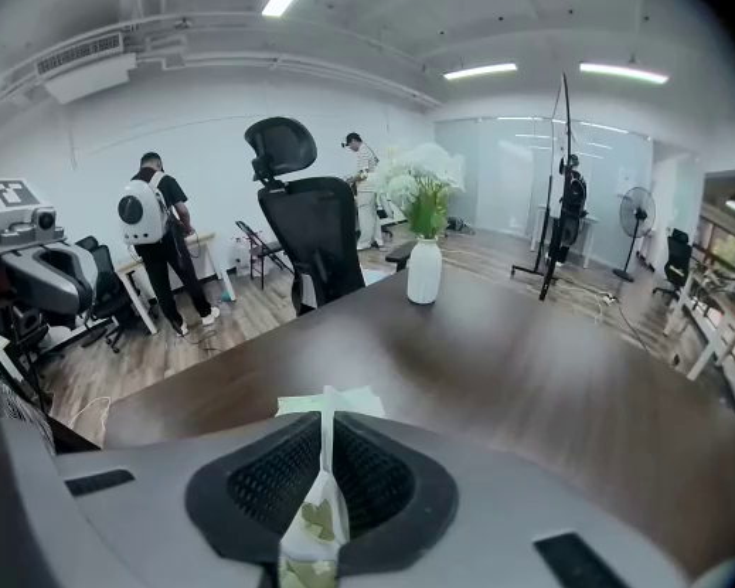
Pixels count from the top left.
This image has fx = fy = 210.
How far back from the lens is the point at (504, 254), in m? Answer in JSON. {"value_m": 3.12}
How far back from the lens is the point at (210, 142), in m? Answer in JSON. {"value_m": 1.98}
How far back from the lens is the point at (241, 400), in m? Answer in JSON. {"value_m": 0.23}
How far back from the lens is the point at (278, 486), in m? Answer in JSON. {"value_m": 0.06}
How far back from the lens is the point at (180, 166), in m? Answer in JSON. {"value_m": 1.84}
